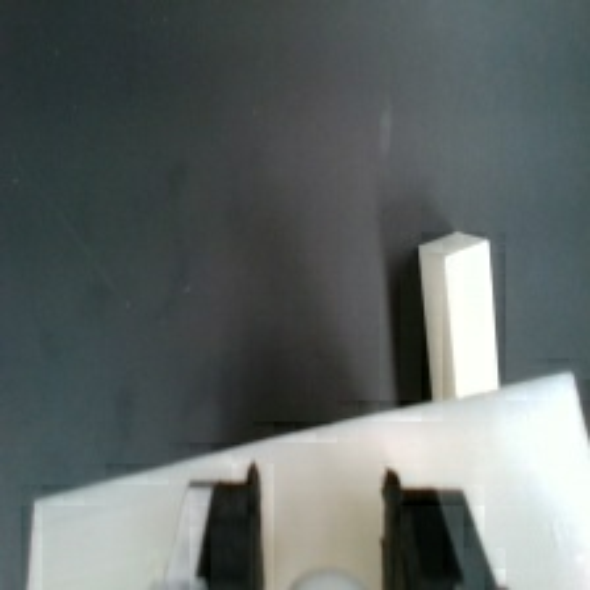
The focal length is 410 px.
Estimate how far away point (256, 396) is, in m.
0.211
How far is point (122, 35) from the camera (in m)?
0.191
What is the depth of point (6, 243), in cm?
19.3
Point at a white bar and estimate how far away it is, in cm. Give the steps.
Location: (456, 269)
Endpoints: (425, 318), (493, 312)
Span in the image = sqrt((493 - 425)**2 + (318 - 312)**2) = 68 px
True span ~ 3.3 cm
Depth = focal length * true span / span in the image = 410 * 3.3 / 68 = 19.9 cm
